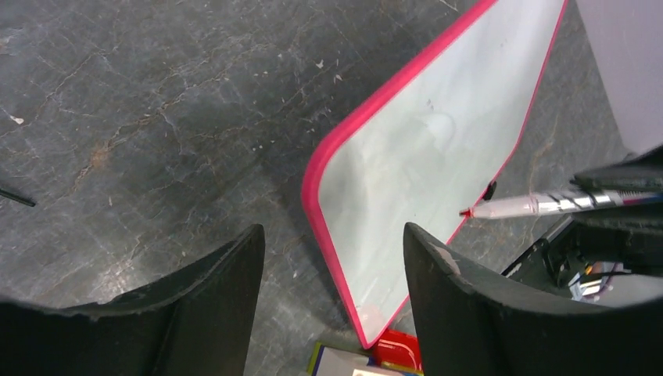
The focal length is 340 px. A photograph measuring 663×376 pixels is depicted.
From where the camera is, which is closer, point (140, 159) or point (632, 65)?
point (140, 159)

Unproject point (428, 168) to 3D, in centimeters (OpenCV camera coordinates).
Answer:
(6.4, -1.4, 23.7)

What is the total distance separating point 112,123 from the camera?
0.918ft

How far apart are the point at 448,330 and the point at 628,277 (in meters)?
0.75

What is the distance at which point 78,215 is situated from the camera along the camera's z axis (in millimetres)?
264

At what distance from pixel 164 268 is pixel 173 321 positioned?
0.25 m

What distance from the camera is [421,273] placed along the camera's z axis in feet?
0.38

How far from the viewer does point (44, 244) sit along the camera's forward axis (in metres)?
0.25

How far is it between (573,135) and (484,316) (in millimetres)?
679

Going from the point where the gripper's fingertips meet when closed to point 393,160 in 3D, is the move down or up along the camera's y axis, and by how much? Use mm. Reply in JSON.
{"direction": "up", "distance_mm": 34}

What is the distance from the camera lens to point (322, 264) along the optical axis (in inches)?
13.99

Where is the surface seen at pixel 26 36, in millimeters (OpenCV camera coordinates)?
(-239, -118, 259)

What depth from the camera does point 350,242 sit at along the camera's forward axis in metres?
0.19

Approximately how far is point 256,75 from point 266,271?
0.20m

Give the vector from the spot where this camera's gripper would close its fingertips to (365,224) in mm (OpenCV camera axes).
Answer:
(18, 2, 44)

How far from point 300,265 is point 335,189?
207mm

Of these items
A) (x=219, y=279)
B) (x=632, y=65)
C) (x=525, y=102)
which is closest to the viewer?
(x=219, y=279)

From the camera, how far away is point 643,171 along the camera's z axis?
0.14m

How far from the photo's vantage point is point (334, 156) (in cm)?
14.3

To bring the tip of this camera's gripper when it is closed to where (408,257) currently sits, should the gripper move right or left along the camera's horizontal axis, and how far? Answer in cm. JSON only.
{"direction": "right", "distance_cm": 3.1}

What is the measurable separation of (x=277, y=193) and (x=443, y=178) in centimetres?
16.1

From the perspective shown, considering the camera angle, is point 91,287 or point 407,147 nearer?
point 407,147

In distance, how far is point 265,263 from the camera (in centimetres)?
32.8

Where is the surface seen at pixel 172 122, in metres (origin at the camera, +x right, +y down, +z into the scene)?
(-0.147, -0.059, 0.300)

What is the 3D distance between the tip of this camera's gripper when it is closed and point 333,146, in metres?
0.04

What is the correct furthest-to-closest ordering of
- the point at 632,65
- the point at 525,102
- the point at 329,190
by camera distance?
1. the point at 632,65
2. the point at 525,102
3. the point at 329,190

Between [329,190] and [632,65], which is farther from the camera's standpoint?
[632,65]
